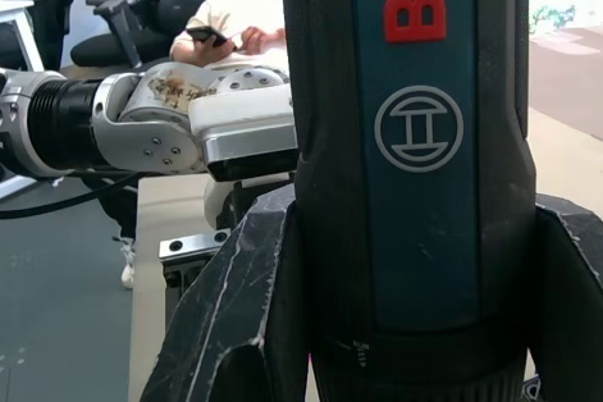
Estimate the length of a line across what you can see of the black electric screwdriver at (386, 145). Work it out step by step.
Actual size: about 3.2 cm
Endpoints: (299, 147), (524, 142)
Size in the image = sqrt((524 - 299)^2 + (147 - 142)^2) = 225 px
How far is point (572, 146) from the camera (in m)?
0.444
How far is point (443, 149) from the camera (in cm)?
6.7
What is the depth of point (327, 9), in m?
0.065
